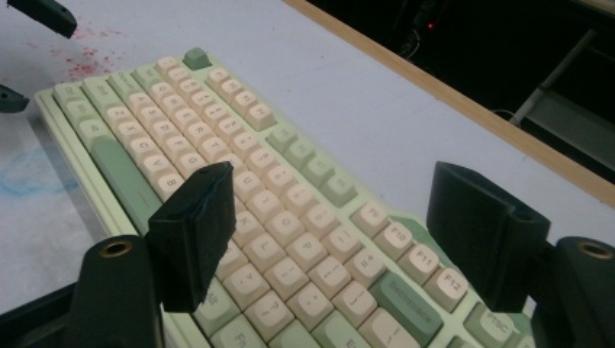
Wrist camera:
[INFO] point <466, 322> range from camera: 17 centimetres
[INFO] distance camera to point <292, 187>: 20 centimetres
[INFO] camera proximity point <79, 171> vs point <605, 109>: Point <79, 171>
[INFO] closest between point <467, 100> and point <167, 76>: Point <167, 76>
